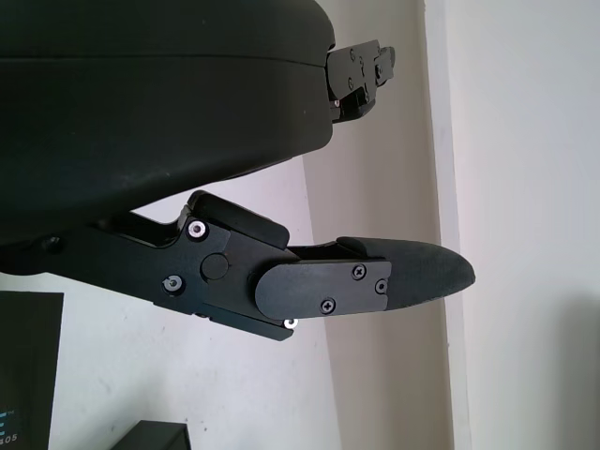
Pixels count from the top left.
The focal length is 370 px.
nearest pick (the point at (201,332), the point at (583,173)) = point at (201,332)
measured distance the point at (372,353) to the point at (398,112) (millimeters) = 382
extra depth of the point at (372,353) over the point at (398,112) (millimeters) = 95
depth to the point at (548,318) (millimeters) = 513
